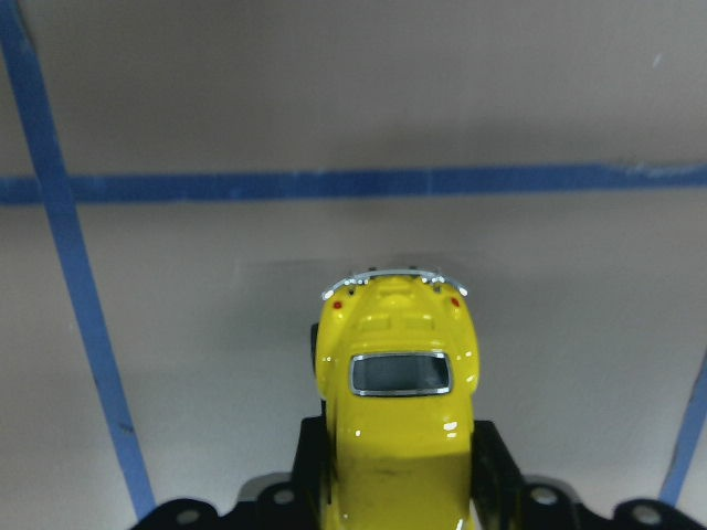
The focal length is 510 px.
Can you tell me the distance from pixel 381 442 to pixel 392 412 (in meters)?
0.013

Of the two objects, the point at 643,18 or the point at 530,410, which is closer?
the point at 643,18

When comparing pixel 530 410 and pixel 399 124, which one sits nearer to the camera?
pixel 399 124

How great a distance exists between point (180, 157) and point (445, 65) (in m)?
0.093

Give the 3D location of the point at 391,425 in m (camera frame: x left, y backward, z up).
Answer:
(-0.009, -0.128, -0.040)

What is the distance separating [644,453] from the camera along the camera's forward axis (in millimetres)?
239

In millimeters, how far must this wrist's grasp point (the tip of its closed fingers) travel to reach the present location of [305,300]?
67

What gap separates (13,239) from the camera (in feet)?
0.600

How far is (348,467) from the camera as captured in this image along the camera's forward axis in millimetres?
128

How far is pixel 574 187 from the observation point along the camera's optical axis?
0.184 metres

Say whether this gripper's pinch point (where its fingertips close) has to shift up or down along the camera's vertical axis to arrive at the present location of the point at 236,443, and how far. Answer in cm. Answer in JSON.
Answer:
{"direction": "down", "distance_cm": 2.0}

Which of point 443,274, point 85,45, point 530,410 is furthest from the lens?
point 530,410

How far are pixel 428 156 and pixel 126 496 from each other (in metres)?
0.204

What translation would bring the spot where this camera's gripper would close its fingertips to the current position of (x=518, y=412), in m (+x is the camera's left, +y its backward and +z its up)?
(-0.059, -0.065, -0.007)

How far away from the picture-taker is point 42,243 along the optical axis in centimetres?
18.4

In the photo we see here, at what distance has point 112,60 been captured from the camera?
16.0 cm

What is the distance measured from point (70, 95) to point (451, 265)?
14.2 centimetres

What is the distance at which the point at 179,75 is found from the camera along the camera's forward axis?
16.3 centimetres

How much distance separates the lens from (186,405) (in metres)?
0.216

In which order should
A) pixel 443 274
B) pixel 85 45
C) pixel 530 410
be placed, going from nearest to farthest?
pixel 85 45 → pixel 443 274 → pixel 530 410

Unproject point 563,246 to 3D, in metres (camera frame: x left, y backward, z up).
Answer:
(-0.078, -0.193, 0.008)

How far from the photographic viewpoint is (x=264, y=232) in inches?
7.31

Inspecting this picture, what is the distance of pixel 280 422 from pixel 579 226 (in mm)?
146

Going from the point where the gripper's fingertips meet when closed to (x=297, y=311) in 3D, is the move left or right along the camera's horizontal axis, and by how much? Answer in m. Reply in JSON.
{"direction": "left", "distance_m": 0.035}

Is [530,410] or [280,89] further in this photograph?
[530,410]

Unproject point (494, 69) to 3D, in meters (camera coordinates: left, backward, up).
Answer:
(-0.045, -0.166, 0.064)

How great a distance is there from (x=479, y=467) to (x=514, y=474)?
0.038 ft
